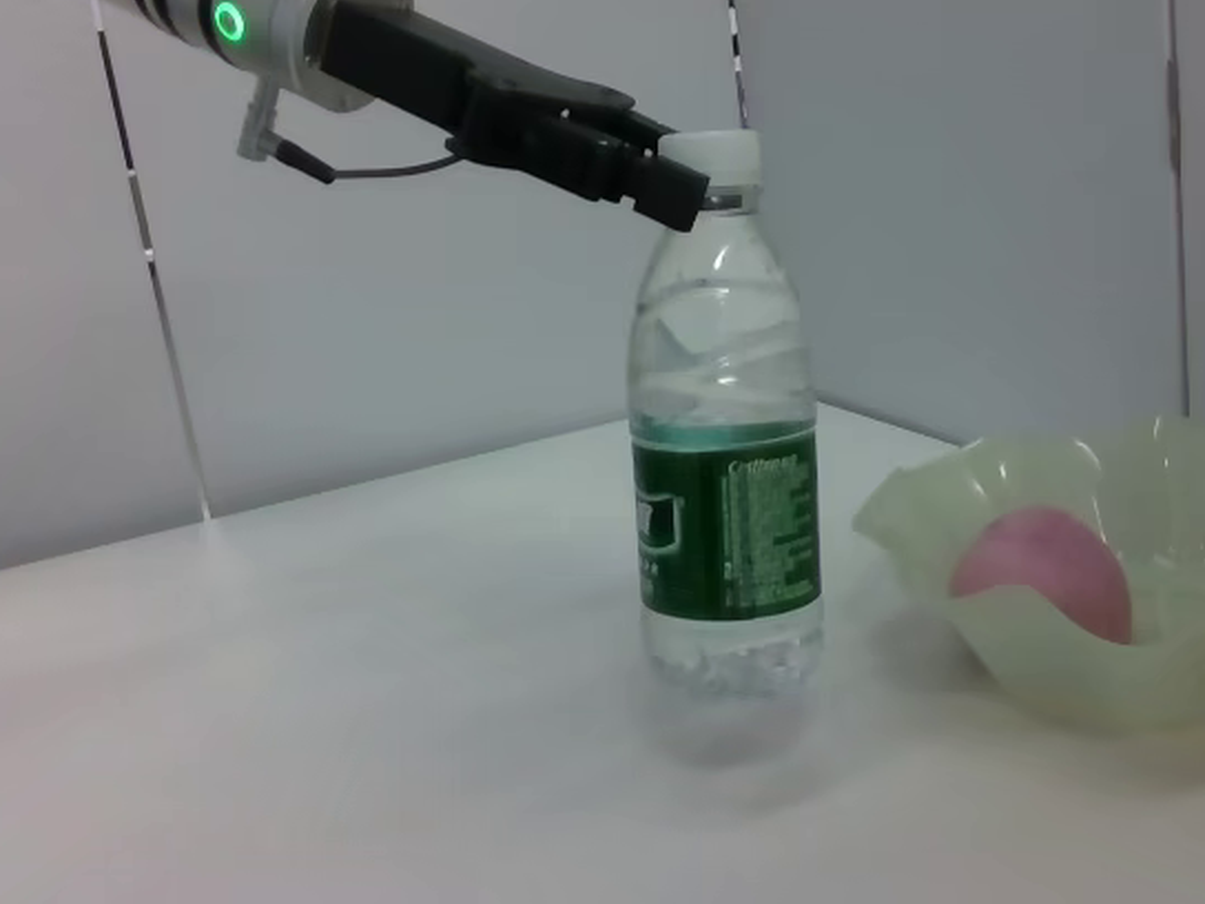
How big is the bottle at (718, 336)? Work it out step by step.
True span ~ 18.8 cm
Edges: (712, 134), (731, 694)
Span in pixels = sqrt((731 - 712)**2 + (694 - 134)**2) = 560 px
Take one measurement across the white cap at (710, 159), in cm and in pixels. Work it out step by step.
True span ~ 2.9 cm
Edges: (672, 159), (758, 159)
Span in pixels = 758 - 672 = 86 px
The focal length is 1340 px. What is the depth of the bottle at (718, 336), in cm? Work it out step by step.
Distance = focal length * true span / span in pixels = 1340 * 18.8 / 560 = 45.0 cm
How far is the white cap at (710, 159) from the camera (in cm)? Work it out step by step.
Distance = focal length * true span / span in pixels = 1340 * 2.9 / 86 = 45.2 cm
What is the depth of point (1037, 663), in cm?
45.0
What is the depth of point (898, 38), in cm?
76.4
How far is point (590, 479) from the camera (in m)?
0.817
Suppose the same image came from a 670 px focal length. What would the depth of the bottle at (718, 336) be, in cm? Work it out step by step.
Distance = focal length * true span / span in pixels = 670 * 18.8 / 560 = 22.5 cm
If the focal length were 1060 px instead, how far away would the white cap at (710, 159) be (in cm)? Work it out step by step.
Distance = focal length * true span / span in pixels = 1060 * 2.9 / 86 = 35.7 cm
